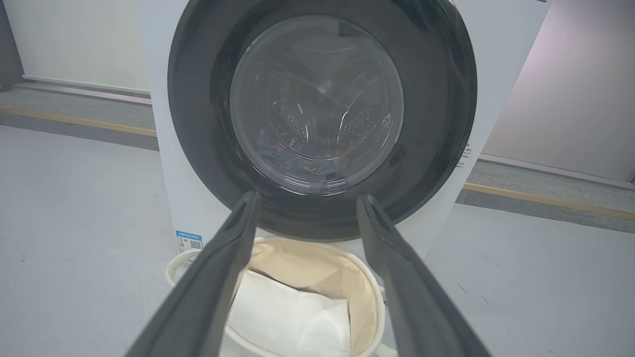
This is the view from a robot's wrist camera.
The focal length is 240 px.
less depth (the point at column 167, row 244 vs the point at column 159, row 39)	The point at column 159, row 39
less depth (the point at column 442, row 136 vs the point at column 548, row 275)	The point at column 442, row 136
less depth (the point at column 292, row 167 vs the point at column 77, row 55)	The point at column 292, row 167
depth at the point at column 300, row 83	417 millimeters
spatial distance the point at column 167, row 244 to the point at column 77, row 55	1157 millimeters
